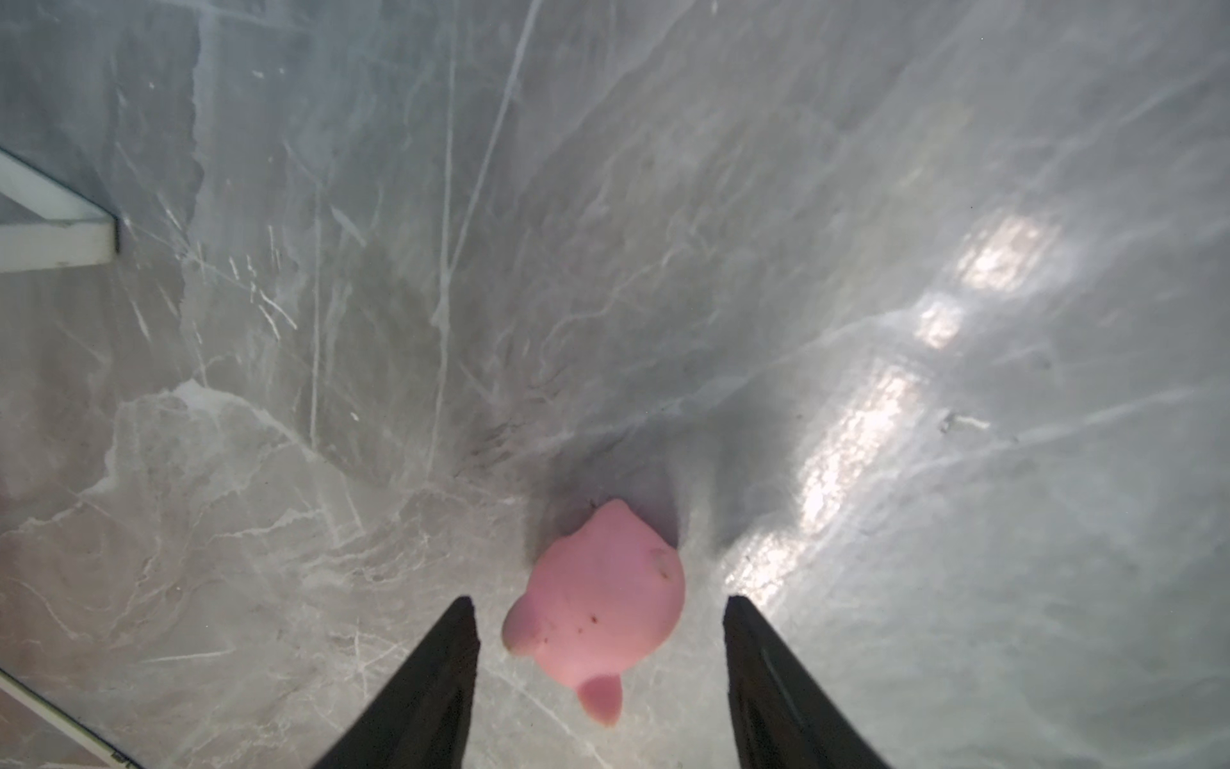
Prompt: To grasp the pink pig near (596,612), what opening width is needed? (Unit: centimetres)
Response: I'd say 3.2 cm.

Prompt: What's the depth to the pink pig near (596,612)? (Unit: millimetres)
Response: I'd say 92 mm.

